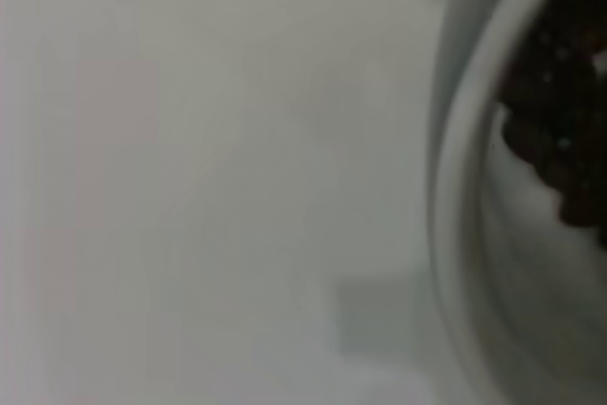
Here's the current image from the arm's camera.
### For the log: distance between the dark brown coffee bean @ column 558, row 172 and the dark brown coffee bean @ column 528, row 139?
roughly 0.9 centimeters

